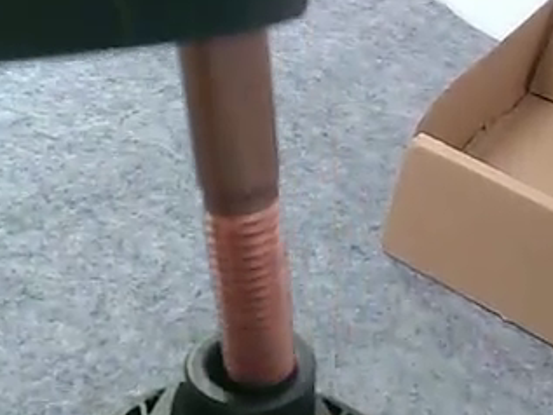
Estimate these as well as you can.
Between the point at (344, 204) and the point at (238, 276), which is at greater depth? The point at (344, 204)
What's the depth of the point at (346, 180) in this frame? 410mm
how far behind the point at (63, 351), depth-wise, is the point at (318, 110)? 137mm
